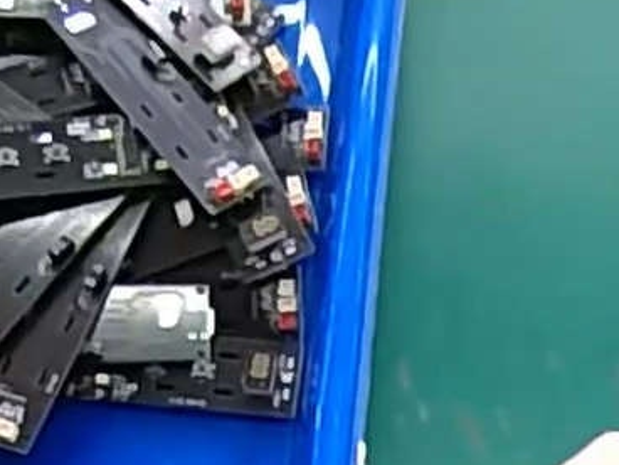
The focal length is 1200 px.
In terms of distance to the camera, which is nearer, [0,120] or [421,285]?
[0,120]

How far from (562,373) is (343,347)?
90mm

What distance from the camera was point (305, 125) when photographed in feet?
1.300

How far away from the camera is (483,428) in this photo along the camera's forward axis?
0.387 metres

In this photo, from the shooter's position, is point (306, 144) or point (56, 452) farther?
point (306, 144)

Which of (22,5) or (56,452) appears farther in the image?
(22,5)

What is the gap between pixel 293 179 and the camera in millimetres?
388

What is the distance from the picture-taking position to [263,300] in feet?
1.212

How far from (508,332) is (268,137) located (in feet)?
0.340

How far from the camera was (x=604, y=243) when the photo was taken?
42.0 centimetres

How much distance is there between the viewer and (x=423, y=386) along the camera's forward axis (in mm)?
393

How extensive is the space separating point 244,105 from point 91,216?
0.064 metres

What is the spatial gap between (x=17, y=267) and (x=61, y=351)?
0.094 ft

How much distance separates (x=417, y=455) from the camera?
0.383 metres

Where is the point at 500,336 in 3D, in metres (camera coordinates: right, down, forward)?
(0.064, 0.035, 0.403)

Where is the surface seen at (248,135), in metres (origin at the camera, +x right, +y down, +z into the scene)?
(-0.020, -0.031, 0.386)

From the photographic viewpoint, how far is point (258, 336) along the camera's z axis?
0.370 meters

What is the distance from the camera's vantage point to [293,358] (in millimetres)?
365

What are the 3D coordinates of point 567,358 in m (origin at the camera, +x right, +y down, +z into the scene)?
(0.086, 0.042, 0.399)

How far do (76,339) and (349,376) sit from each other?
3.19 inches

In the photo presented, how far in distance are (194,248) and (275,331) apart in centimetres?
3.7
